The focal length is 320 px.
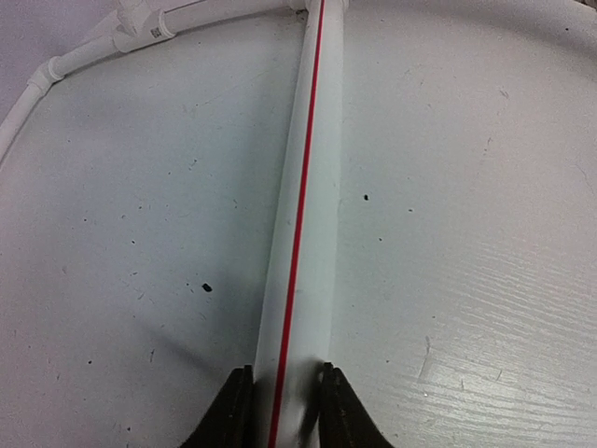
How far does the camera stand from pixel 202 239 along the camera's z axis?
0.450 ft

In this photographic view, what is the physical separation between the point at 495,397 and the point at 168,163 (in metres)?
0.186

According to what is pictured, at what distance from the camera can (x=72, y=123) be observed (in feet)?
0.727

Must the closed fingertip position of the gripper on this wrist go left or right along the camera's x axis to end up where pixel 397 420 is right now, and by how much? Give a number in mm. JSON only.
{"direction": "right", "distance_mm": 36}

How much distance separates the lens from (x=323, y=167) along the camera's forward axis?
0.415 ft

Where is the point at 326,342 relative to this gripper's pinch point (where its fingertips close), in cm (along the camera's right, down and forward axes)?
(1.2, -1.0, 0.8)

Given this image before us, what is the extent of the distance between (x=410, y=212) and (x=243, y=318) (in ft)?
0.256

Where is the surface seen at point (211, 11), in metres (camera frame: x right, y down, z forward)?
(-0.066, -0.172, 0.221)

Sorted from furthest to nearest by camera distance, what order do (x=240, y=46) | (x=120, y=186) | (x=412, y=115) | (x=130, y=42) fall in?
(x=130, y=42)
(x=240, y=46)
(x=120, y=186)
(x=412, y=115)

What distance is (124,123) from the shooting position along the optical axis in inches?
7.66

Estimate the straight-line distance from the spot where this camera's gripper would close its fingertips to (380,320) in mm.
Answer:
37

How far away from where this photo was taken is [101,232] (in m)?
0.155

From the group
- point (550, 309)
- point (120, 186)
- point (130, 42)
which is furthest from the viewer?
point (130, 42)

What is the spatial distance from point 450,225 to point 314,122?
0.071m

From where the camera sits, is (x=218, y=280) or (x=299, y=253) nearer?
(x=299, y=253)

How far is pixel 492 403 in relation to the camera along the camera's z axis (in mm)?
83

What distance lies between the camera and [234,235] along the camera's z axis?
134mm

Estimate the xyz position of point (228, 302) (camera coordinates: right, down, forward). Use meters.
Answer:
(-0.025, 0.034, 0.122)

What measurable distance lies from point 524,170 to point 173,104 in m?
0.204

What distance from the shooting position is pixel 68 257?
0.154 metres

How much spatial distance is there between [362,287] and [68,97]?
1.050 ft

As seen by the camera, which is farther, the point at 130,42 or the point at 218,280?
the point at 130,42

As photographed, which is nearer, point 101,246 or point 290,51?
point 101,246

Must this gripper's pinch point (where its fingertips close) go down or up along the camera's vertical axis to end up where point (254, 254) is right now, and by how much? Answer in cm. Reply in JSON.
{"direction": "up", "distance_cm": 3.7}

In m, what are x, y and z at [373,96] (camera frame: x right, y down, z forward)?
(0.043, -0.063, 0.153)

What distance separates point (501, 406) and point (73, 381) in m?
0.189

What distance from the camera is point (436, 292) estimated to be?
10.6 centimetres
